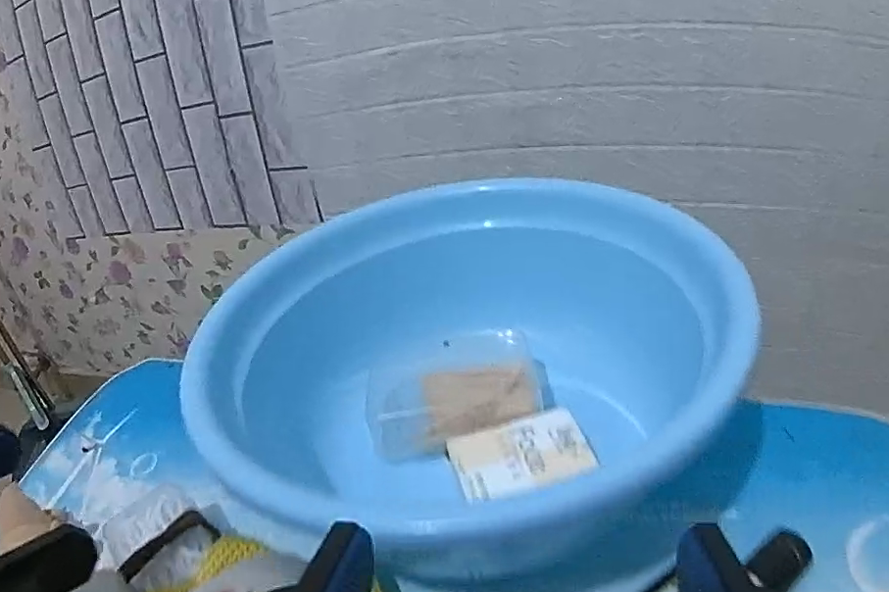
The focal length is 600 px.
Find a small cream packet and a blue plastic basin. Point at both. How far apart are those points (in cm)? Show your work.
Small cream packet: pixel (523, 461), depth ≈ 26.7 cm
Blue plastic basin: pixel (298, 302), depth ≈ 31.0 cm
Gap in the image plane ≈ 14.5 cm
Depth gap = 31.0 - 26.7 = 4.3 cm
Total distance = √(gap in the image plane² + depth gap²) = √(14.5² + 4.3²) = 15.1 cm
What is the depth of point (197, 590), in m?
0.182
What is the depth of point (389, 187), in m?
0.767
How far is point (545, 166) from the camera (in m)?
0.709
